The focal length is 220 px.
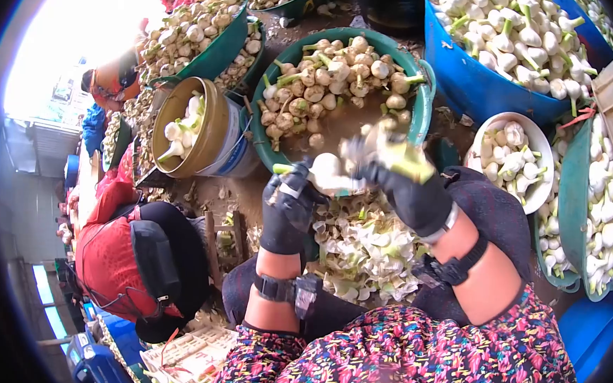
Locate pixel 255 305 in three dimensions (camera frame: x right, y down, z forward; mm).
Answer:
(-80, 169, 284)

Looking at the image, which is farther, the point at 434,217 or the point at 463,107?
the point at 463,107

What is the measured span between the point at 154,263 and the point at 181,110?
0.49 metres

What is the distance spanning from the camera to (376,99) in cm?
58.8

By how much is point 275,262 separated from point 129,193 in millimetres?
837

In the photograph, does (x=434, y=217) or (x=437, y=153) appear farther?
(x=437, y=153)

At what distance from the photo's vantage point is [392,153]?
0.20m

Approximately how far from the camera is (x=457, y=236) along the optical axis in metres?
0.18

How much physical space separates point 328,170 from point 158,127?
2.171ft

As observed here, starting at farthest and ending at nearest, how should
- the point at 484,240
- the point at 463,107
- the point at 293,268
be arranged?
the point at 463,107, the point at 293,268, the point at 484,240

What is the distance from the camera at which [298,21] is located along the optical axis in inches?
32.50

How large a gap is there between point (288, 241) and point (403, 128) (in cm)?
48.5

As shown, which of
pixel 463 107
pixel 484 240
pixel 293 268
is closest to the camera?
pixel 484 240

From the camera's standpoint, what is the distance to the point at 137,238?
472mm

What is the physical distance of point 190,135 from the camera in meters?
0.58

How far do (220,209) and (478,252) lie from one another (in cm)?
92.8

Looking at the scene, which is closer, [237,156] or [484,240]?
[484,240]

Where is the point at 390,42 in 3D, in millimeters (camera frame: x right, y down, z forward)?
(246, -455, 507)

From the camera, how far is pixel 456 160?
1.776 feet

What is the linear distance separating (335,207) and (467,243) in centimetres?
52.6

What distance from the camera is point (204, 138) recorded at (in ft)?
1.63

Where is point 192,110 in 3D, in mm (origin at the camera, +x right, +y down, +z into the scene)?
(-361, -247, 572)

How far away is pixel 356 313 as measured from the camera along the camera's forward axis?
42.6 cm
